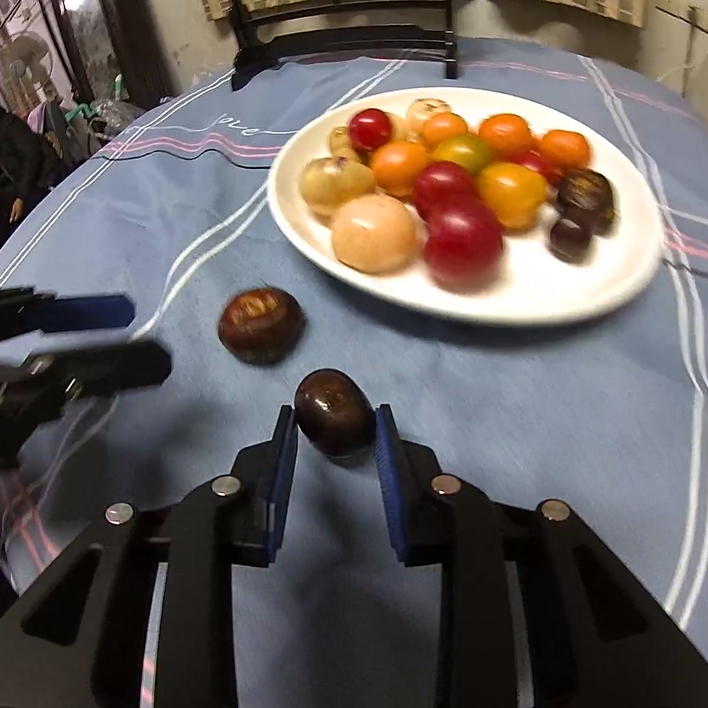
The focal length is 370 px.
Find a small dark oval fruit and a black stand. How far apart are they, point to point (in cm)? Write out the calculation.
Small dark oval fruit: pixel (334, 411), depth: about 10.9 cm
Black stand: pixel (254, 57), depth: about 49.4 cm
Gap across the image: about 50.5 cm
Depth gap = 49.4 - 10.9 = 38.5 cm
Straight-line distance = sqrt(gap across the image^2 + depth gap^2) = sqrt(50.5^2 + 38.5^2) = 63.5 cm
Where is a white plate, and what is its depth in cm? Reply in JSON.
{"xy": [538, 288], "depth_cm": 16.7}
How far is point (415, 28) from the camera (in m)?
0.396
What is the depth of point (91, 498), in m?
0.137
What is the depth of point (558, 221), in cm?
16.6
